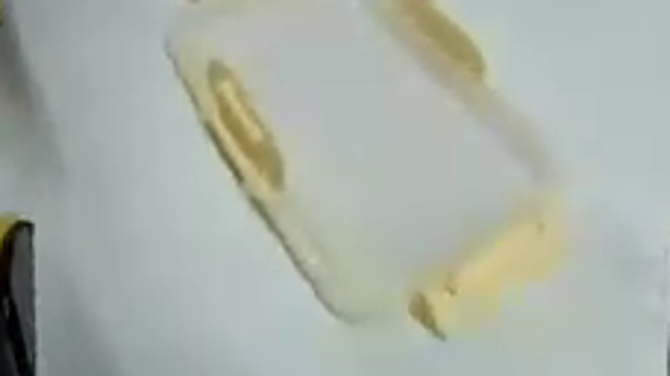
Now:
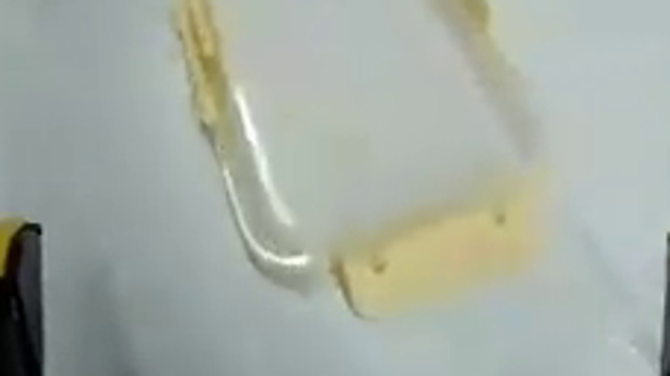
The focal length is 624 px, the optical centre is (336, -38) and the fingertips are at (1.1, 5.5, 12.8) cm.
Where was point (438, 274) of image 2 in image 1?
[501, 286]
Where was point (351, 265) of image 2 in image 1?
[430, 293]
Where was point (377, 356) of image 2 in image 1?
[462, 369]
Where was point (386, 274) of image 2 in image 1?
[458, 295]
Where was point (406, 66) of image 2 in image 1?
[422, 123]
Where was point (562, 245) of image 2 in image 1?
[595, 244]
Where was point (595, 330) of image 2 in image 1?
[643, 306]
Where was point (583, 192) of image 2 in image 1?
[601, 199]
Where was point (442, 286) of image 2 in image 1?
[506, 296]
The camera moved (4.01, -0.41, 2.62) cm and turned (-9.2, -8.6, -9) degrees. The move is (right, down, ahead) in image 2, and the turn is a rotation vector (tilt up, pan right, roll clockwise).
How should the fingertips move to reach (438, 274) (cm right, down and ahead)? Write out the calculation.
In image 1: (501, 286)
Lens distortion: large, but it has little effect on this depth
Without the rotation = (501, 286) rotated by (9.2, 8.6, 9) degrees = (545, 207)
Shift in x = 545 − 438 = 107 px
Pixels from centre = 545 − 336 = 209 px
Depth = (focal length × move right − pixels from centre × move ahead) / shift = (624 × 4.01 − 209 × 2.62) / 107 = (2502.24 − 547.58) / 107 = 1954.66 / 107 = 18.3 cm
Right of the camera ≈ 3.3 cm
Down from the camera ≈ 10.2 cm
Offset = (right, down, depth) − fingertips = (3.3, 10.2, 18.3) − (1.1, 5.5, 12.8) = (2.2, 4.7, 5.5) cm
If I closed now, would that point be between the fingertips? no
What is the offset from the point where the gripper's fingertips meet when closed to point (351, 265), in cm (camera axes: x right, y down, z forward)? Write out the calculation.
In image 1: (430, 293)
Lens distortion: large, but it has little effect on this depth
Without the rotation = (430, 293) rotated by (9.2, 8.6, 9) degrees = (474, 198)
Shift in x = 474 − 351 = 123 px
Pixels from centre = 474 − 336 = 138 px
Depth = (focal length × move right − pixels from centre × move ahead) / shift = (624 × 4.01 − 138 × 2.62) / 123 = (2502.24 − 361.56) / 123 = 2140.68 / 123 = 17.4 cm
Right of the camera ≈ 0.4 cm
Down from the camera ≈ 9.3 cm
Offset = (right, down, depth) − fingertips = (0.4, 9.3, 17.4) − (1.1, 5.5, 12.8) = (-0.7, 3.8, 4.6) cm
If I closed now, would that point be between the fingertips? no
